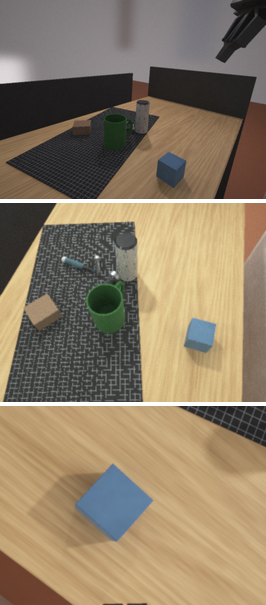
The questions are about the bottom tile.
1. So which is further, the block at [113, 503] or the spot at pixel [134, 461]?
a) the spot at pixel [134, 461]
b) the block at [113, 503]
a
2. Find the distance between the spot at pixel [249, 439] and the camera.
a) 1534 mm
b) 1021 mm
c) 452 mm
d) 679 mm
c
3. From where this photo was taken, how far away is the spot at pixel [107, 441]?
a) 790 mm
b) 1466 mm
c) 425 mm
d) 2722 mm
c
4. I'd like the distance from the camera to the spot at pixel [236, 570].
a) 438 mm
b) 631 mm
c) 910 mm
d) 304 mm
a
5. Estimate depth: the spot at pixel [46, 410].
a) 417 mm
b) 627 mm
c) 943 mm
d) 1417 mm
a
